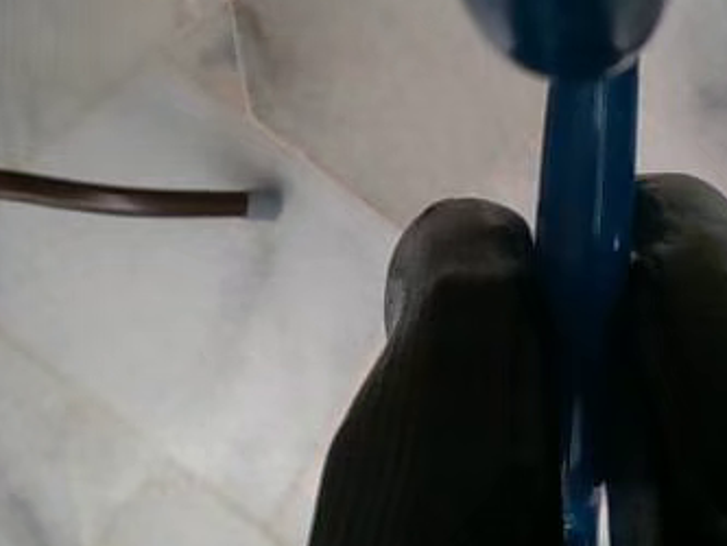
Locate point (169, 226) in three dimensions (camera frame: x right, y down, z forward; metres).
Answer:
(-0.153, -0.039, 0.744)

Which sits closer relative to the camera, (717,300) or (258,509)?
(717,300)

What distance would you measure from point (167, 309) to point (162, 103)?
0.553 feet

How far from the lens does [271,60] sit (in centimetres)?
67.6

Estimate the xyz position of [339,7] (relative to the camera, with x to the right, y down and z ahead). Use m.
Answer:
(-0.018, -0.195, 0.648)

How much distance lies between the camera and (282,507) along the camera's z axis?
78.2cm

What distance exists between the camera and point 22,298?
2.672 feet

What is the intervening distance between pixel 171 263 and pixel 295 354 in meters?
0.126

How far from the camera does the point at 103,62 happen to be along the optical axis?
0.722 meters

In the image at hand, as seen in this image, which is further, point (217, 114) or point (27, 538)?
point (27, 538)

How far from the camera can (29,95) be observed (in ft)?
2.473

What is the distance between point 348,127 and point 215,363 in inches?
9.10

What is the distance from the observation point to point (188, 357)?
77.2 cm

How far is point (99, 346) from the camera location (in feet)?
2.623

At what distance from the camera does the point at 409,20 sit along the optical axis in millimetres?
634

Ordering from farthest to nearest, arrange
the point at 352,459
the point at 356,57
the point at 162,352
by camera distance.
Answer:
the point at 162,352, the point at 356,57, the point at 352,459

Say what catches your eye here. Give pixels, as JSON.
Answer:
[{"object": "blue hanger", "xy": [579, 206]}]

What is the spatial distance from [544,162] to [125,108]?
2.261 feet
